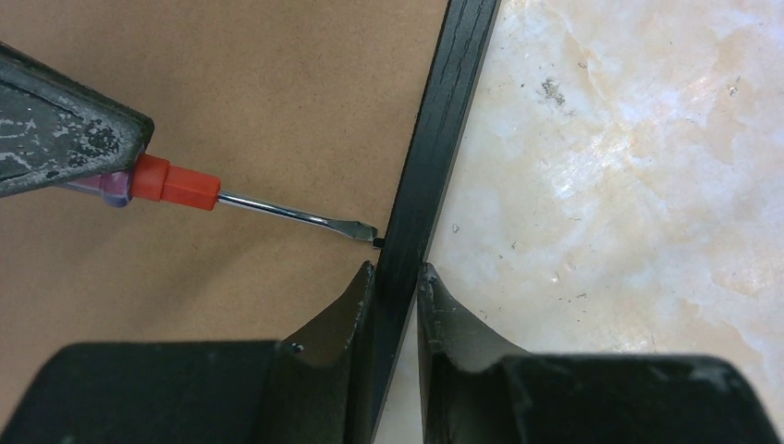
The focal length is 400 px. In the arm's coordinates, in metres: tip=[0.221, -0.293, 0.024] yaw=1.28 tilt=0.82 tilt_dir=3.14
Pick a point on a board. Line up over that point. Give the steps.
Board: pixel (277, 92)
Going straight down, the gripper lands at: (402, 270)
Offset right in the picture ~ -0.051 m
Offset up in the picture ~ 0.069 m
Picture right, in the arm's axes = (cos(yaw), sin(yaw)) = (cos(1.28), sin(1.28)) = (0.287, 0.958)
Picture up, in the arm's axes = (-sin(yaw), cos(yaw)) = (-0.958, 0.287)
Move = offset right * picture right + offset up * picture up = -0.051 * (0.287, 0.958) + 0.069 * (-0.958, 0.287) = (-0.081, -0.029) m
New position = tip + move = (0.221, -0.293) + (-0.081, -0.029) = (0.140, -0.322) m
Distance to move = sqrt((-0.081)**2 + (-0.029)**2) = 0.086 m
Lined up before moving (within 0.02 m)? 0.086 >= 0.02, so no
